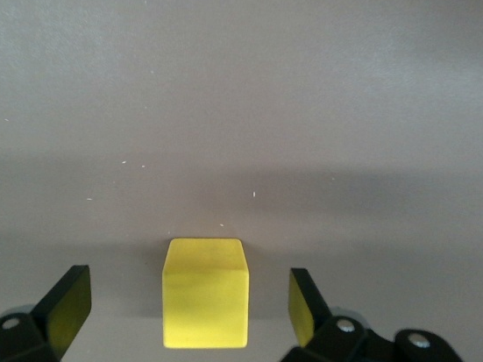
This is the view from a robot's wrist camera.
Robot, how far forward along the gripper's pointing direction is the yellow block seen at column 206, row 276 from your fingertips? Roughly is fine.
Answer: Around 0.02 metres.
